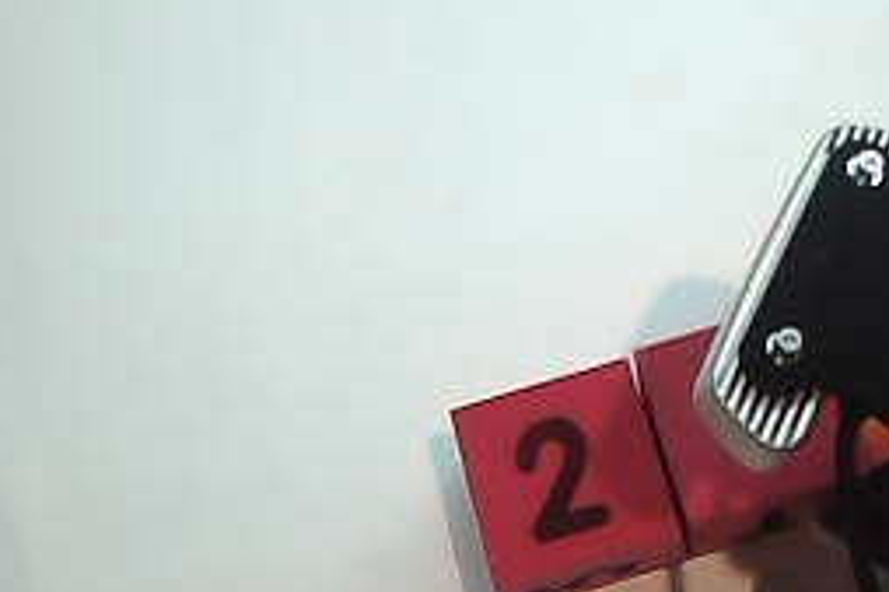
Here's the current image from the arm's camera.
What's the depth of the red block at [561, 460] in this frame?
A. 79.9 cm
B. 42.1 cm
B.
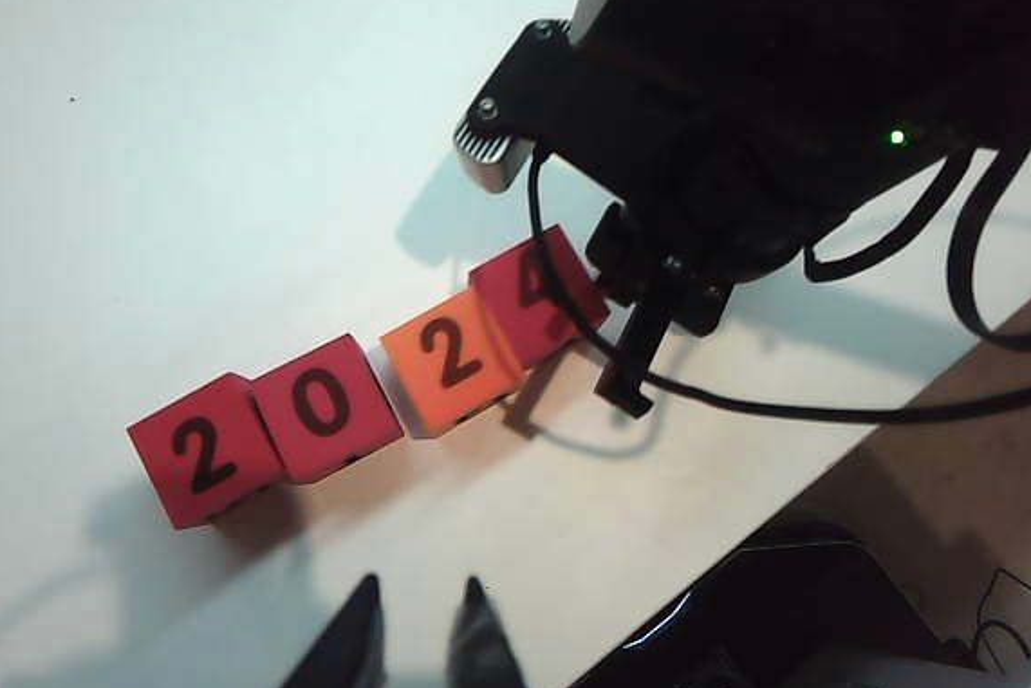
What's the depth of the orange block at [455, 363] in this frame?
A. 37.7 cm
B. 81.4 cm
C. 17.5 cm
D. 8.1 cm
A.
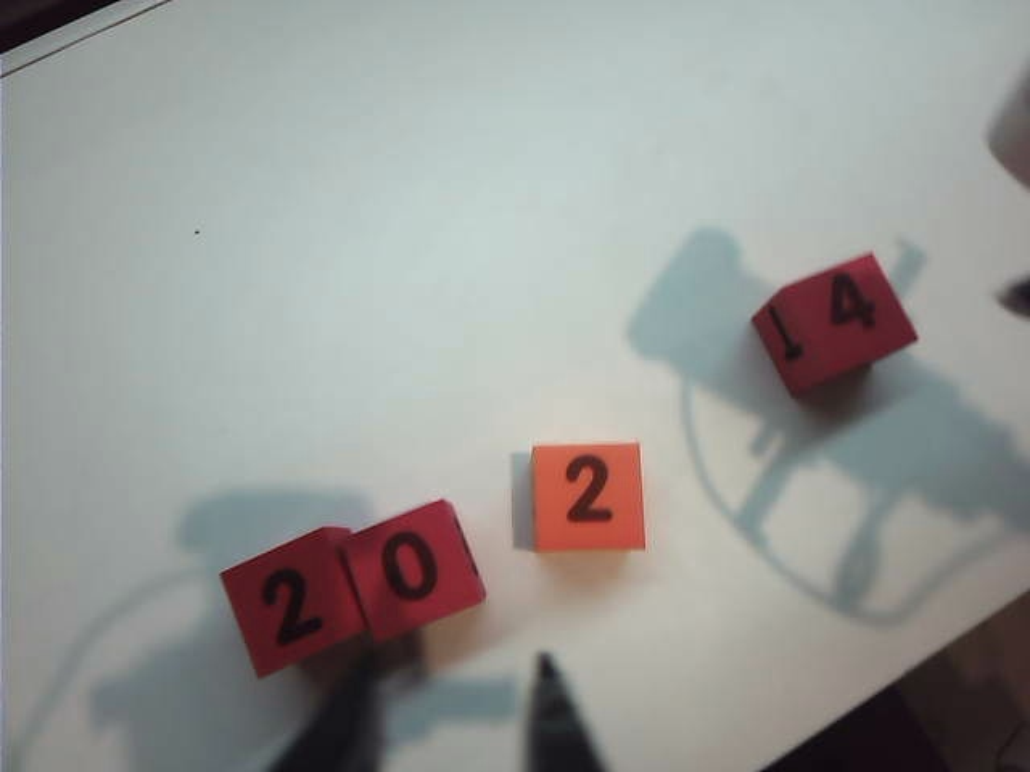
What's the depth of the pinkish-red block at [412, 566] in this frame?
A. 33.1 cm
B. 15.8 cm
A.
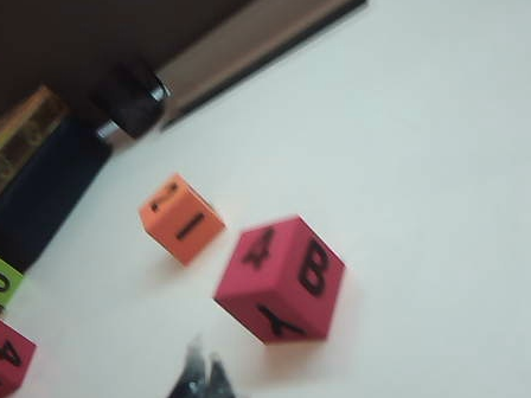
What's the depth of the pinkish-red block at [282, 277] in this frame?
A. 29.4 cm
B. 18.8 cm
A.
